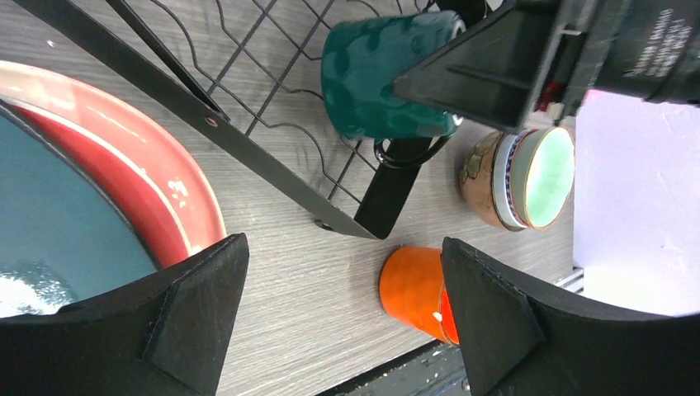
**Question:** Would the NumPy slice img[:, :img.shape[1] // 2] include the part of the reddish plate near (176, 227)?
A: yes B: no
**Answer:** A

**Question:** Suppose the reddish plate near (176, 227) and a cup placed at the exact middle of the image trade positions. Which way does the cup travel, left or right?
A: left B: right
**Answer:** A

